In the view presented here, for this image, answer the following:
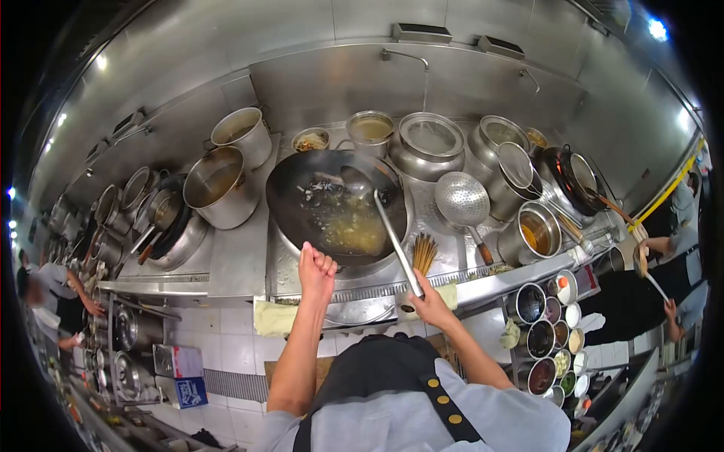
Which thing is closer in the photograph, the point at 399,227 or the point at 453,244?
the point at 399,227

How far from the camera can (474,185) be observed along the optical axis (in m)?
0.955

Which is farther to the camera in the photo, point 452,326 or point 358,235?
point 358,235

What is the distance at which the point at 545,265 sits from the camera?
85.4 cm

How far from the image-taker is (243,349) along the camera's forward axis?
141.4cm

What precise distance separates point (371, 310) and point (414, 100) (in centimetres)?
127.2

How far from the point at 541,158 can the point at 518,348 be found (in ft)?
3.852

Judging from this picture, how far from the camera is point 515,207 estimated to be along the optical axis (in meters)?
0.842

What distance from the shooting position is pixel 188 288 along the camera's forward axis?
30.47 inches

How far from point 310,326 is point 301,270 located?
12.2 cm

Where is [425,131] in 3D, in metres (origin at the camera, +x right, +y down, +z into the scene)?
(0.297, -0.469, 1.049)

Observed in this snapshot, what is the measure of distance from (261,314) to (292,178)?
490 millimetres

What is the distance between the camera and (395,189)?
80.9 centimetres

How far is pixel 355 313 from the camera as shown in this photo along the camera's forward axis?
0.735 meters

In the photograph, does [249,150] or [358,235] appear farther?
[249,150]

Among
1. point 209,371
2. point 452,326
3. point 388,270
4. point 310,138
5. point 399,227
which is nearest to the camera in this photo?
point 452,326

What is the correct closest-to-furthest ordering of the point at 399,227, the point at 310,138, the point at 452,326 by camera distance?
the point at 452,326
the point at 399,227
the point at 310,138

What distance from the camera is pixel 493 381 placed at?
1.131 ft

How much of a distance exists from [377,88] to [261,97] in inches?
25.72

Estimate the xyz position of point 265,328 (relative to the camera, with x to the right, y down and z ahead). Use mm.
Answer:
(-350, 358, 700)

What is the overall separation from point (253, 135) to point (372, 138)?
558 millimetres

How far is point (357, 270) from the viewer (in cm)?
88.7

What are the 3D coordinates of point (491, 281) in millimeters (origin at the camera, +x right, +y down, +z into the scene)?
(504, 220, 810)
